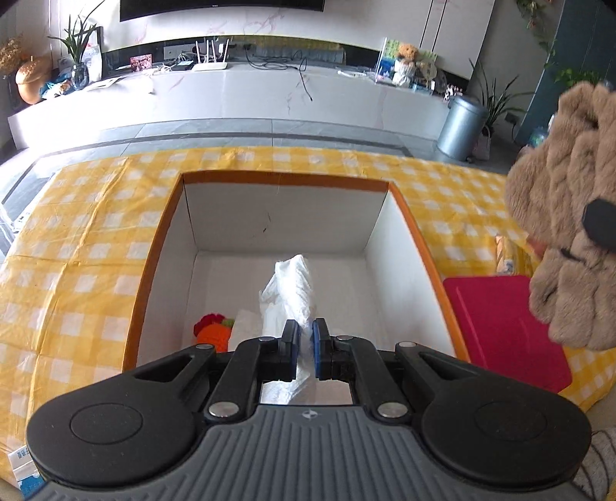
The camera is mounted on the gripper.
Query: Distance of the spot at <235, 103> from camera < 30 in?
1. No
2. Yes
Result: 1
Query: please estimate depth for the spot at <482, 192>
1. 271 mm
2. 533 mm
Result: 2
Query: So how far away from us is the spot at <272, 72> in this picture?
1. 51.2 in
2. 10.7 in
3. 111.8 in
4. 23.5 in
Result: 1
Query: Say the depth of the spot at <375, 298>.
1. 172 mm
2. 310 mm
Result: 2
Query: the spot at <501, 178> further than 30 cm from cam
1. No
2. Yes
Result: 2
